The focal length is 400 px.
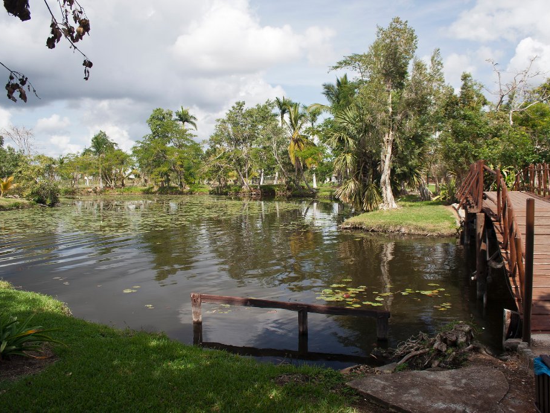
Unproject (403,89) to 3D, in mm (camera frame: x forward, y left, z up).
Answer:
(26951, -8701, 7881)

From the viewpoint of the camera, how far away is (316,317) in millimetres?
10855

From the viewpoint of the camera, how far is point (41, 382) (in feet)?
18.5

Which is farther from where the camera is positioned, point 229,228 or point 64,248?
point 229,228

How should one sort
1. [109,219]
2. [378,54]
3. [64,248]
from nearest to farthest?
[64,248] < [378,54] < [109,219]

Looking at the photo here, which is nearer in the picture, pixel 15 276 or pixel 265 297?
pixel 265 297

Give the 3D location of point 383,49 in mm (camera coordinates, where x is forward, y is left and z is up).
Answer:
(26378, -7196, 10389)

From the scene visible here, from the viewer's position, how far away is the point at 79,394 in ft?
17.6

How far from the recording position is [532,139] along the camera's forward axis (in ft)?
78.4

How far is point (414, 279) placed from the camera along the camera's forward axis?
14301 millimetres

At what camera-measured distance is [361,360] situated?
820 centimetres

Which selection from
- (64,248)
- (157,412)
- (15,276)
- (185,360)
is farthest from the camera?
(64,248)

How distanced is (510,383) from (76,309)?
10.5 meters

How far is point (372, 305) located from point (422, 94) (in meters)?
18.8

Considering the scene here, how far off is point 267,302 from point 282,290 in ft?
14.3

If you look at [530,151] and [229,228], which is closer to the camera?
[530,151]

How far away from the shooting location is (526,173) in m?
24.6

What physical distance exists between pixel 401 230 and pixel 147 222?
1861 cm

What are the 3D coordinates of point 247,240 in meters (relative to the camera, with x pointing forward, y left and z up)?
(22.94, 1.56, -1.94)

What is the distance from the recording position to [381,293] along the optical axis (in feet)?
41.5

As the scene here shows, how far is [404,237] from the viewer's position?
22503 mm

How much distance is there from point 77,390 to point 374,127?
26.6 m

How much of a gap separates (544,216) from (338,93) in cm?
4150
